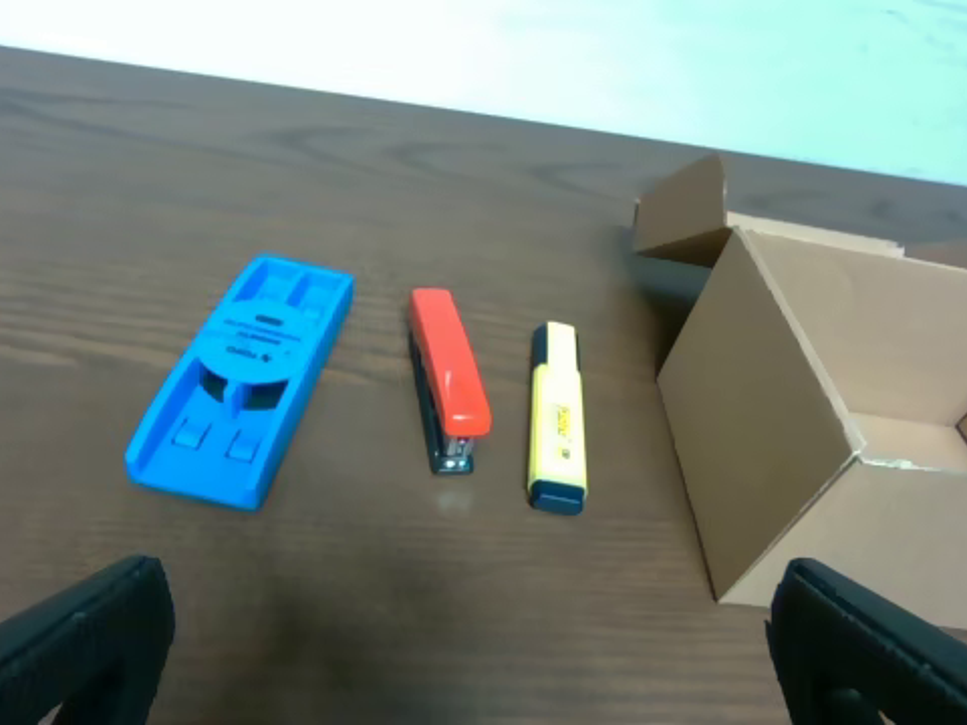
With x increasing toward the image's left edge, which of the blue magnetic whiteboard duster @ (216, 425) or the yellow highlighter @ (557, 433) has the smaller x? the yellow highlighter
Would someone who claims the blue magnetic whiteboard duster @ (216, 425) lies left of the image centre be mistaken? no
